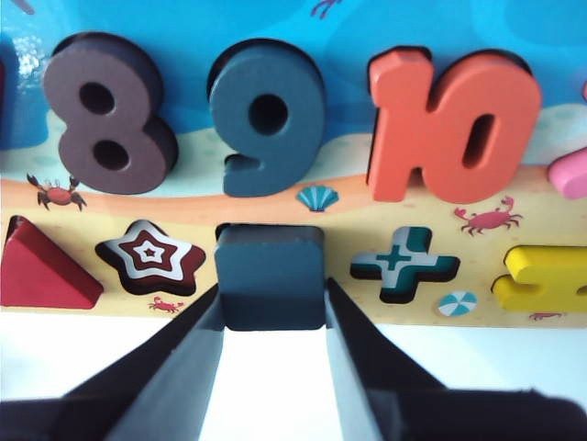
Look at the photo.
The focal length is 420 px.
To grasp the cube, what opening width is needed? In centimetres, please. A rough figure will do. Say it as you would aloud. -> Three centimetres
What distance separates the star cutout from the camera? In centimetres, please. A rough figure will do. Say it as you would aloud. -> Fourteen centimetres
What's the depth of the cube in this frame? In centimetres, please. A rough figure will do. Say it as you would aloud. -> Twelve centimetres
